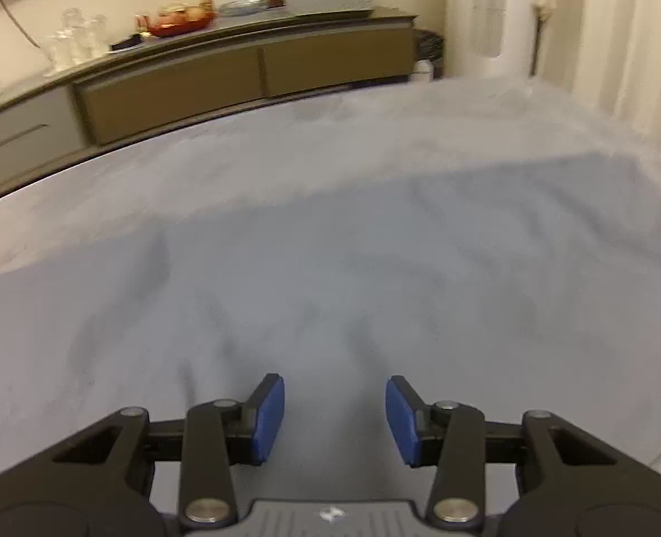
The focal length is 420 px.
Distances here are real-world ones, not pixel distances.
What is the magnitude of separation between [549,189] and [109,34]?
149.3 cm

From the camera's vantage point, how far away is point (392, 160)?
13.35 inches

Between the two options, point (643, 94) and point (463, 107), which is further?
point (643, 94)

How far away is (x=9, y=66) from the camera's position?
1076mm

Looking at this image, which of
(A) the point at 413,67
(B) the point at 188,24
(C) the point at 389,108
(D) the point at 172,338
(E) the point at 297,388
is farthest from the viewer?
(A) the point at 413,67

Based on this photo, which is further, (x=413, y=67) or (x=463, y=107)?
(x=413, y=67)

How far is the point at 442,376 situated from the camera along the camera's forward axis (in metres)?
0.18

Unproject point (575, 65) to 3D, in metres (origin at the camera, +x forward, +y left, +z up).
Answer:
(1.466, -1.083, 0.919)

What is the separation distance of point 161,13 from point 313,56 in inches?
22.77

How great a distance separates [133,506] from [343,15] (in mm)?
1441

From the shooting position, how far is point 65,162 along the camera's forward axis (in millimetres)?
1118

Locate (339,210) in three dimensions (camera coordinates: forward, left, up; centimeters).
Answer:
(28.2, -0.6, 3.9)

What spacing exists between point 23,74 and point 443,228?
165.3 cm

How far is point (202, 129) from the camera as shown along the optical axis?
42.3cm

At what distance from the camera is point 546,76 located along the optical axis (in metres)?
1.63

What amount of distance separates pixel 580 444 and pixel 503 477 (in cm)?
6.9

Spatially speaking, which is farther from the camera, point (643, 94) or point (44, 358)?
point (643, 94)

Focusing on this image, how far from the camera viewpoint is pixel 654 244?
24.2 centimetres

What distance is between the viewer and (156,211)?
30.3cm

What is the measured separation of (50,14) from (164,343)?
1.58 m

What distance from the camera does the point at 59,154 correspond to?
1.10 metres

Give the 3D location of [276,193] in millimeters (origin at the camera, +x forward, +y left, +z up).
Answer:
(306, 40, 56)

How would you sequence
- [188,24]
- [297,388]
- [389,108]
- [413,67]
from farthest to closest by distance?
[413,67]
[188,24]
[389,108]
[297,388]
